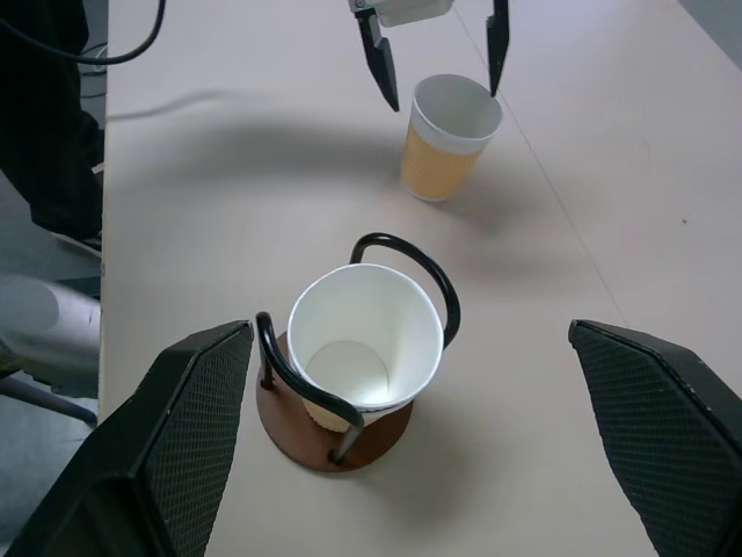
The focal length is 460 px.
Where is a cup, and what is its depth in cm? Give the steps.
Position in the image: (455, 118)
Opposite edges: (413, 193), (470, 80)
Apparent span = sqrt((470 - 413)^2 + (193 - 80)^2) = 127 px
Physical span ≈ 10.1 cm
Distance from the camera = focal length * physical span / apparent span = 460 * 10.1 / 127 = 36.6 cm
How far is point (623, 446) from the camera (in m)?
0.08
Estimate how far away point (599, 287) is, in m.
0.39
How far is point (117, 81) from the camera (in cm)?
40.7
